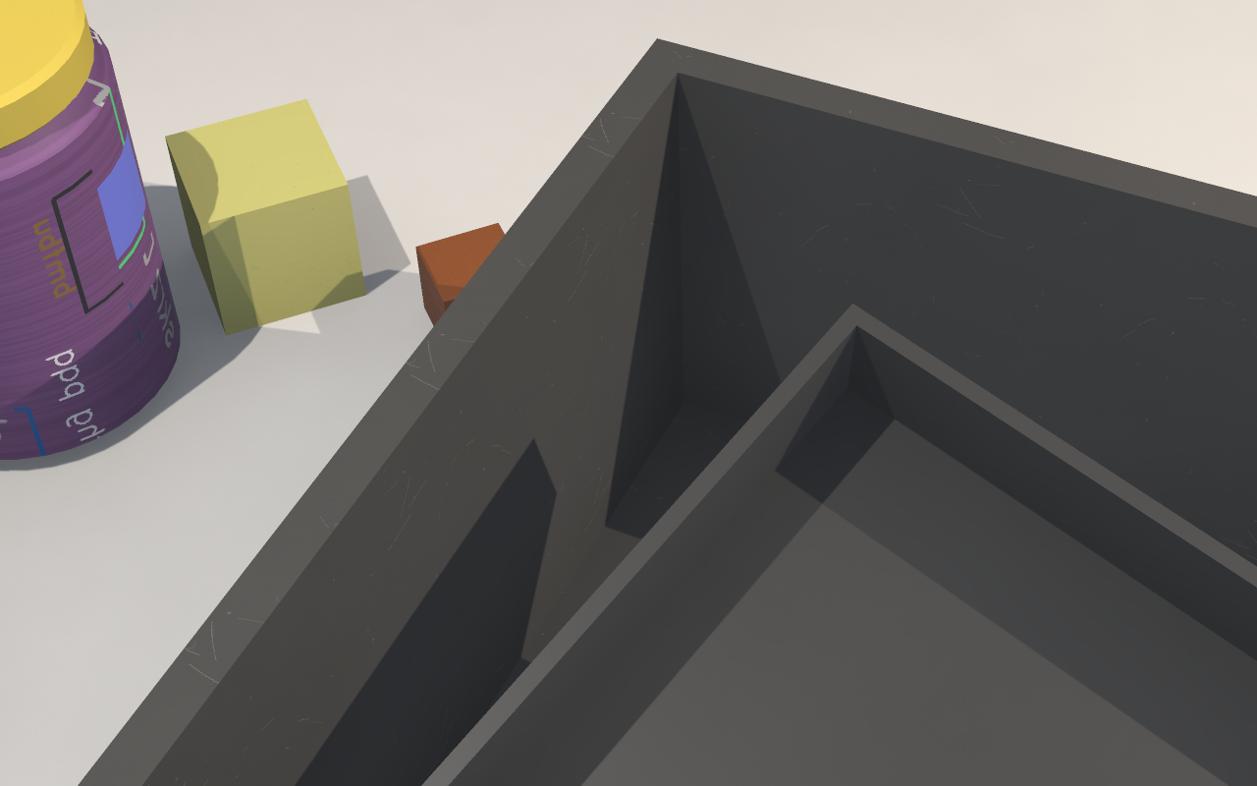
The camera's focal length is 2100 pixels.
Input: How much distance separates the camera from the surface at (608, 212) (centimeters)?
Output: Maybe 50.2 cm.
Input: What's the straight distance from the cube at (267, 215) over to the surface at (1009, 707) (centimeters)?
Output: I get 27.3 cm.
Input: Determine whether the surface at (341, 477) or the surface at (147, 150) is closer to the camera.
Output: The surface at (341, 477) is closer.
Input: Relative to the camera, is the surface at (1009, 707) nearer than the surface at (209, 329)? (Y/N)
Output: Y.
Input: the depth at the surface at (213, 420) (centimeters)?
Output: Maybe 60.6 cm.
Input: In this picture, how far from the camera is the cube at (267, 215) (centimeters)?
Output: Roughly 60.5 cm.
Input: How far do you reckon the surface at (341, 477) is from the surface at (505, 512) (centimeters)?
Output: It comes to 7.9 cm.
